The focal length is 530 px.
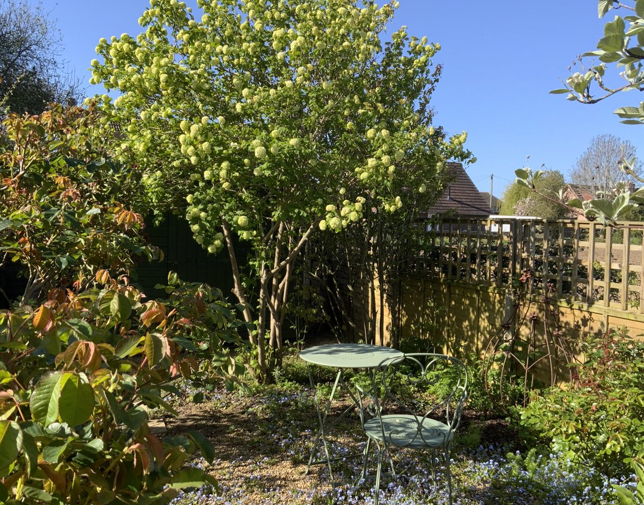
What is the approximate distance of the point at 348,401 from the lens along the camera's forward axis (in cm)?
475

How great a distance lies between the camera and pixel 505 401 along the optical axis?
455 centimetres

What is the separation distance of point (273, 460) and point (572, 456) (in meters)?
1.94

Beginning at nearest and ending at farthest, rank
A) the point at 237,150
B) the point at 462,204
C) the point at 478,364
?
1. the point at 237,150
2. the point at 478,364
3. the point at 462,204

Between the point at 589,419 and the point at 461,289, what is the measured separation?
246 centimetres

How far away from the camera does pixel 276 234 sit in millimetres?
5729

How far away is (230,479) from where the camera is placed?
10.7 feet

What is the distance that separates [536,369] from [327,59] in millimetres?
3378

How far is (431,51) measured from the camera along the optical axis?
17.8 feet

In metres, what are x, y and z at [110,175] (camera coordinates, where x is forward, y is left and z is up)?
(4.16, 1.65, 0.60)

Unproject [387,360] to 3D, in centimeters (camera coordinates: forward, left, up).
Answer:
(309, -39, -64)

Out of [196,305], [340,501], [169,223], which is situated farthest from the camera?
[169,223]

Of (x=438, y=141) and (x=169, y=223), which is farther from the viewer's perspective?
(x=169, y=223)

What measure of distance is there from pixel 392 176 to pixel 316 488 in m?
2.51

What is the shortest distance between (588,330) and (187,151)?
11.8ft

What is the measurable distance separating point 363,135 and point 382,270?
184 centimetres

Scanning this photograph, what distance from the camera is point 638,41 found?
1382 millimetres

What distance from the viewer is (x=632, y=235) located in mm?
4500

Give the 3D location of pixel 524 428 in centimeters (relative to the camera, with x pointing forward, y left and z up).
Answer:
(389, -152, -132)

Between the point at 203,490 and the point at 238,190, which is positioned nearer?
the point at 203,490

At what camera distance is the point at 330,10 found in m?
4.79

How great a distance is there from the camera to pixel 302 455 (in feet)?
11.9

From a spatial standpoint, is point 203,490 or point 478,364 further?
point 478,364
